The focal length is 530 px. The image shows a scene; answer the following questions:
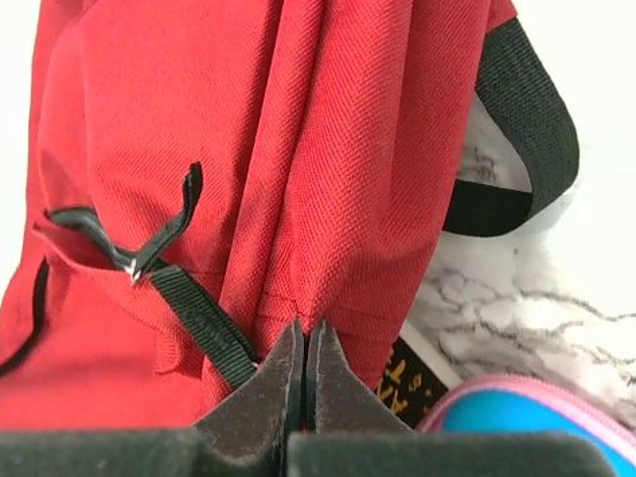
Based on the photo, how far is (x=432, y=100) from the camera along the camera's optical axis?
161 mm

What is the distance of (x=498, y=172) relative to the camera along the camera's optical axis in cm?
22.3

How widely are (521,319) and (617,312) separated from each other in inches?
1.44

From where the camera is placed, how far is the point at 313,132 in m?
0.153

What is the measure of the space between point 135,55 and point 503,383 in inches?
7.97

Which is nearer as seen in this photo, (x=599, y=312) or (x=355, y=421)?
(x=355, y=421)

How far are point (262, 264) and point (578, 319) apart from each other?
0.129m

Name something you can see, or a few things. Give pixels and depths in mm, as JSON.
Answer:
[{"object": "thin black webbing strap", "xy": [188, 305], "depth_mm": 163}]

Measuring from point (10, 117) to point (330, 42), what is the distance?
423 mm

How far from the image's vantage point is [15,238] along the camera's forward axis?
1.531ft

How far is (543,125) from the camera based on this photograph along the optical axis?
189 millimetres

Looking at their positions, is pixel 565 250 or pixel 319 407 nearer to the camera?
pixel 319 407

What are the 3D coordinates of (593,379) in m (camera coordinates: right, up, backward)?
(0.108, -0.055, -0.199)

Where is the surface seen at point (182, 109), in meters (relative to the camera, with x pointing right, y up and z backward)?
(-0.053, 0.050, -0.209)

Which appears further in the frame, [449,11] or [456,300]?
[456,300]

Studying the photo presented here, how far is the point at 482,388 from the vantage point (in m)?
0.196

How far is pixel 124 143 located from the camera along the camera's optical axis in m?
0.226

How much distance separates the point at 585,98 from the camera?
20.4 cm
